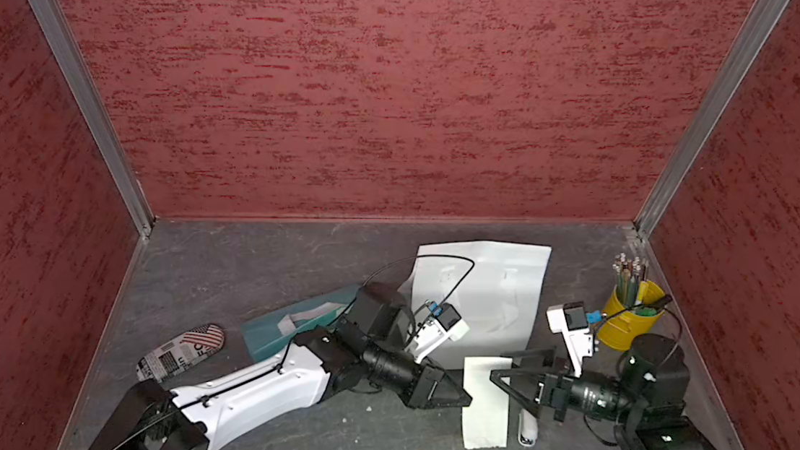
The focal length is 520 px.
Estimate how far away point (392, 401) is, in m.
0.950
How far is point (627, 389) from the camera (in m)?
0.638
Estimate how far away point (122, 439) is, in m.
0.444
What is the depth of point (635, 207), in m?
1.232
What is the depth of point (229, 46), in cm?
93.0
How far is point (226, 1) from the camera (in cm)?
87.0
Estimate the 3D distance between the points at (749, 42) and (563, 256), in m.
0.509
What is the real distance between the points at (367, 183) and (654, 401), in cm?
75.2
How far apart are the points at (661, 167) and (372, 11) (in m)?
0.720
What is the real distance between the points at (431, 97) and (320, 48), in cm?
22.6
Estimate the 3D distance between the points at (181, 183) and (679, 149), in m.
1.078
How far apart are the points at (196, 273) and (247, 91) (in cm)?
40.3
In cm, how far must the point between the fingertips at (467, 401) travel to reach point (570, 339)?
17.2
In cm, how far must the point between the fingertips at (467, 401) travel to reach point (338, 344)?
22.6
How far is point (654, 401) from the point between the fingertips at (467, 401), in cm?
24.1
